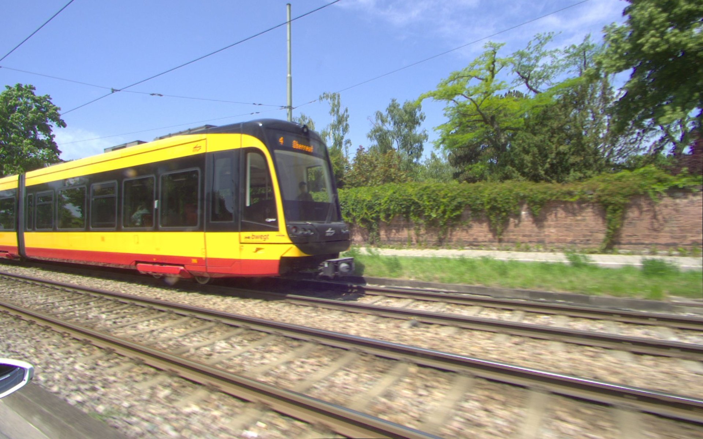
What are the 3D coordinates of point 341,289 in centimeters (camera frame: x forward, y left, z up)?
(806, 23, -137)

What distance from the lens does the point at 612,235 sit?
11.9 meters

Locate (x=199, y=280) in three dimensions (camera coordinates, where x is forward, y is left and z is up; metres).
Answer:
(8.23, 3.50, -1.19)

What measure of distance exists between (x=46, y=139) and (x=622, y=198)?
191 ft

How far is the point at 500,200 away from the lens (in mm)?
13521

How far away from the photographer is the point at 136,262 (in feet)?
29.4

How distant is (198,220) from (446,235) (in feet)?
33.3

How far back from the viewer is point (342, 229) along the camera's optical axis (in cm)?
701

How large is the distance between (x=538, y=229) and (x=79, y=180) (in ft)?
49.7

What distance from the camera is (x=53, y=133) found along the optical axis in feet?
150

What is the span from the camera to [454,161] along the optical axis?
4990cm

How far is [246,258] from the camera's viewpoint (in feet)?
22.8

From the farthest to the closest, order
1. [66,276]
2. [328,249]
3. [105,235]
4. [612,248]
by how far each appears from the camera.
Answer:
[612,248] > [66,276] > [105,235] > [328,249]

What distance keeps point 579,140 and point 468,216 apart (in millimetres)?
13524

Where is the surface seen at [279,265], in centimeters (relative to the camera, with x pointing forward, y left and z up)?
(662, 134, -70)

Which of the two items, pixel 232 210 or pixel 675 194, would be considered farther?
pixel 675 194

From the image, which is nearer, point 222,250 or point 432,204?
point 222,250

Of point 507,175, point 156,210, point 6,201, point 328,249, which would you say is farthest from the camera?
point 507,175

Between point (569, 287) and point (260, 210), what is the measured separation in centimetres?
592

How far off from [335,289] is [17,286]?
8.47m

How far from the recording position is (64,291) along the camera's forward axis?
849 cm

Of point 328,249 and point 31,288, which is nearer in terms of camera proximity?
point 328,249

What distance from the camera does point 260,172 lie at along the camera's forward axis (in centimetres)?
688
